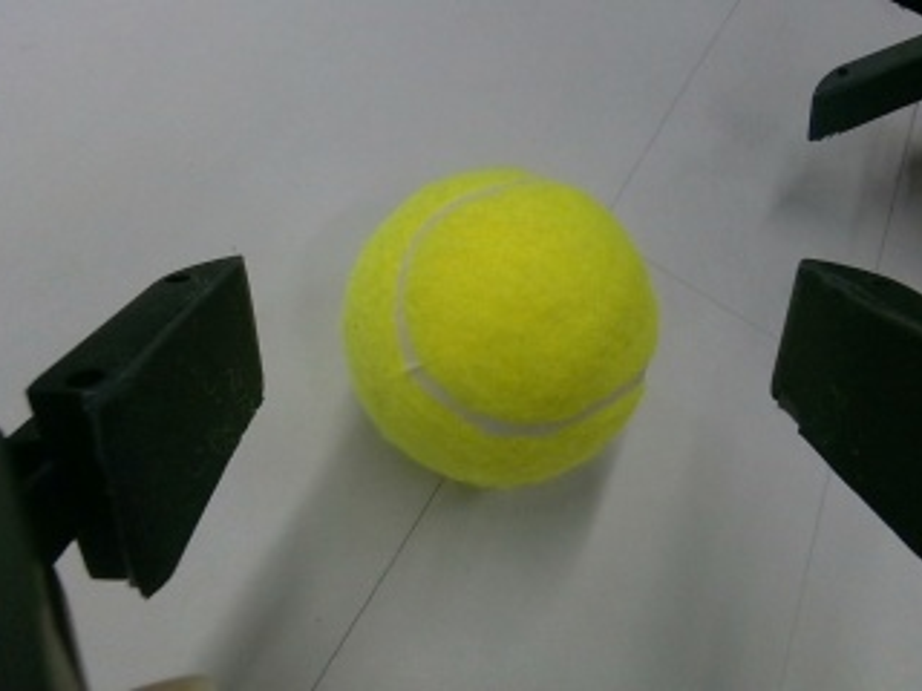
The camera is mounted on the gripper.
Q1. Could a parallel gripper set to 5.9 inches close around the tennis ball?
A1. Yes.

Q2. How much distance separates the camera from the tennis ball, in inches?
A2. Approximately 4.1 inches.

